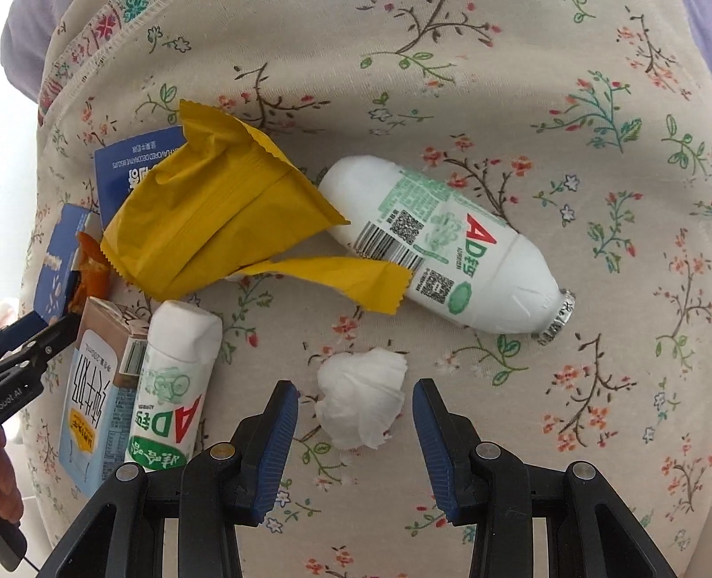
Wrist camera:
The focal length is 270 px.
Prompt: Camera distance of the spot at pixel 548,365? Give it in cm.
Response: The spot at pixel 548,365 lies at roughly 13.0 centimetres from the camera.

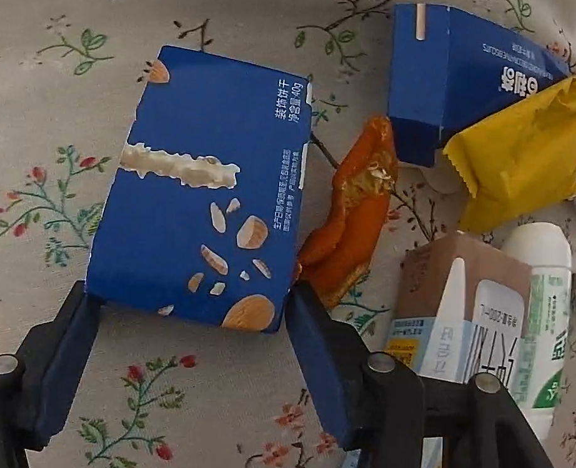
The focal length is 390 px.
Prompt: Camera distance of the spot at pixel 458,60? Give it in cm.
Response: The spot at pixel 458,60 lies at roughly 12.9 centimetres from the camera.

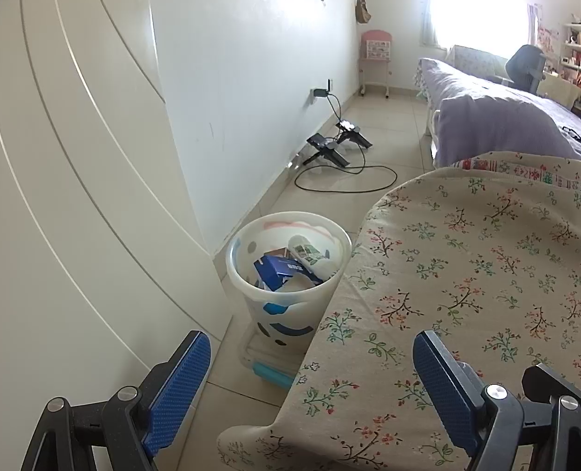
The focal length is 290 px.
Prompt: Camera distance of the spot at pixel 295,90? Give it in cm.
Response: The spot at pixel 295,90 lies at roughly 119.5 centimetres from the camera.

